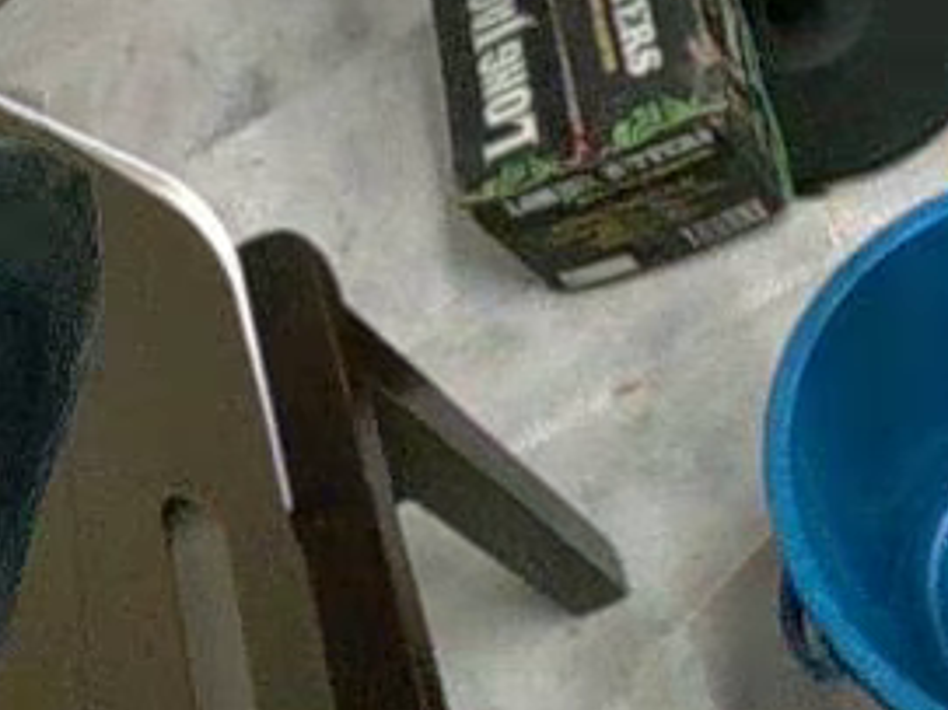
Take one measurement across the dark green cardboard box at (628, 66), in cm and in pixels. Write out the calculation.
Actual size ≈ 20.1 cm
Edges: (454, 125), (746, 28)
Size in the image = √((746 - 454)² + (125 - 28)²) = 308 px
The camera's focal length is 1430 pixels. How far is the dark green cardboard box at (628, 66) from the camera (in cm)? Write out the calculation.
Distance from the camera = focal length · actual size / size in the image = 1430 · 20.1 / 308 = 93.3 cm
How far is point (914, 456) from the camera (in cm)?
77.1
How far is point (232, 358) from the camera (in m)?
0.41
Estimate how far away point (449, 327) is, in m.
1.01
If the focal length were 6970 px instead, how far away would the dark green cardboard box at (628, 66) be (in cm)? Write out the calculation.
Distance from the camera = focal length · actual size / size in the image = 6970 · 20.1 / 308 = 454.9 cm
